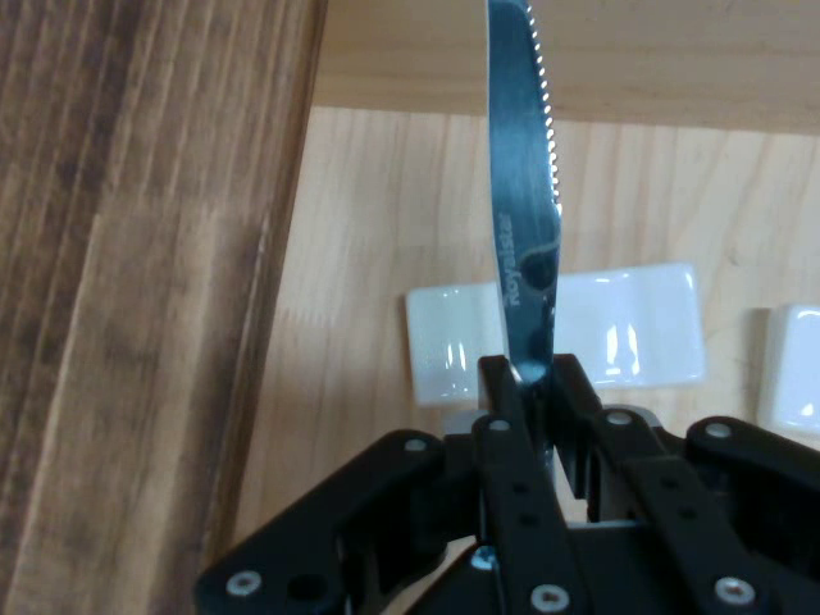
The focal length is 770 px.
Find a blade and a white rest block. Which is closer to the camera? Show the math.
Blade: pixel (522, 147), depth ≈ 17.2 cm
White rest block: pixel (789, 387), depth ≈ 25.3 cm
Comparison: 17.2 < 25.3
Closer: blade
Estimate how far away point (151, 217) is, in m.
0.20
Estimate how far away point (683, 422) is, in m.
0.27
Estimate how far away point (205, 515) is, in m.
0.18
